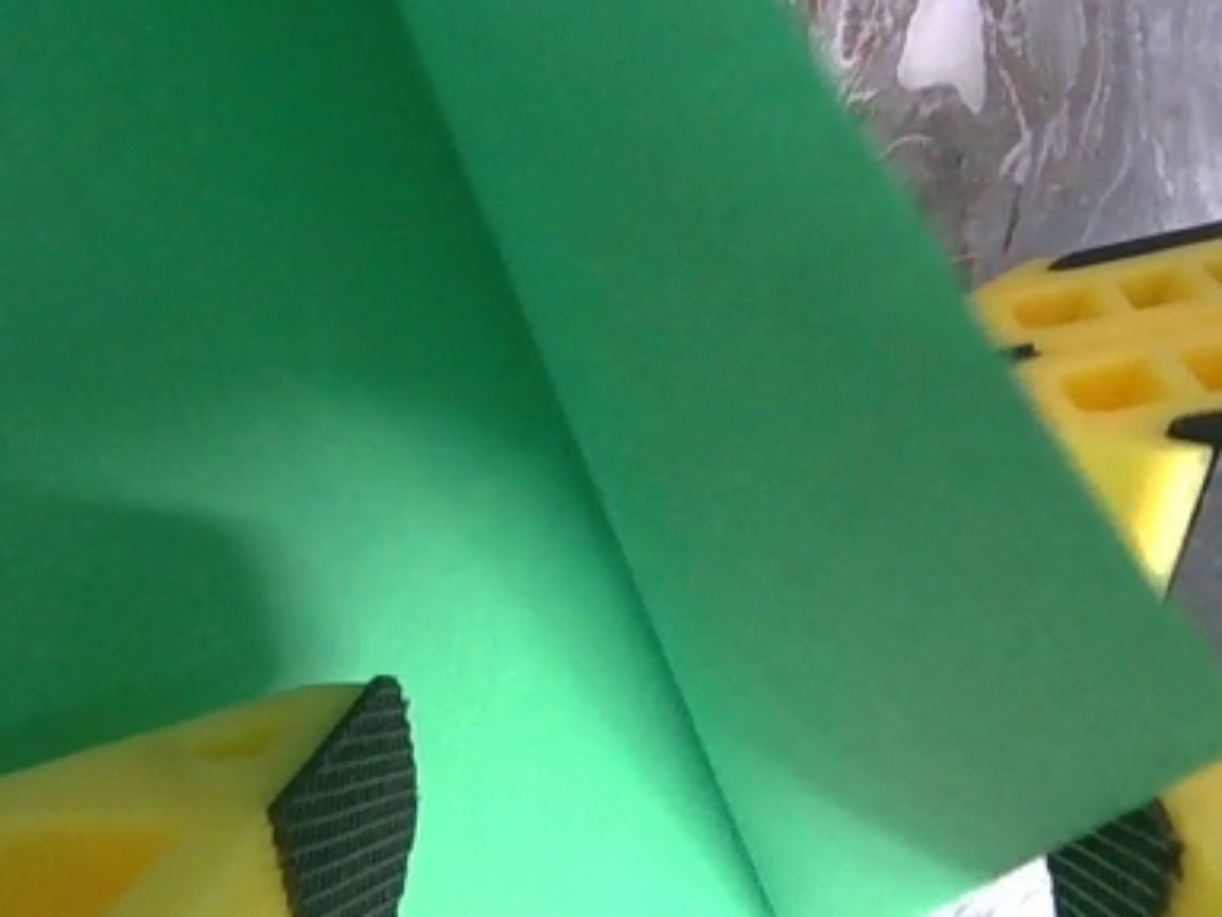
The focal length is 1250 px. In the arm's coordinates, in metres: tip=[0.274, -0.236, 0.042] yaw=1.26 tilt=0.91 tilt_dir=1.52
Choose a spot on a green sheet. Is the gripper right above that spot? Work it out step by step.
Green sheet: pixel (259, 246)
Going straight down, the gripper lands at: (469, 625)
Offset right in the picture ≈ -0.017 m
Offset up in the picture ≈ 0.038 m
Picture right, in the arm's axes = (cos(yaw), sin(yaw)) = (cos(1.26), sin(1.26)) = (0.306, 0.952)
Picture up, in the arm's axes = (-sin(yaw), cos(yaw)) = (-0.952, 0.306)
Move = offset right × picture right + offset up × picture up = -0.017 × (0.306, 0.952) + 0.038 × (-0.952, 0.306) = (-0.041, -0.005) m
Goal = tip + move = (0.274, -0.236) + (-0.041, -0.005) = (0.233, -0.241) m
Distance to move = √((-0.041)² + (-0.005)²) = 0.041 m
Lined up (within 0.02 m)? 0.041 ≥ 0.02, so no
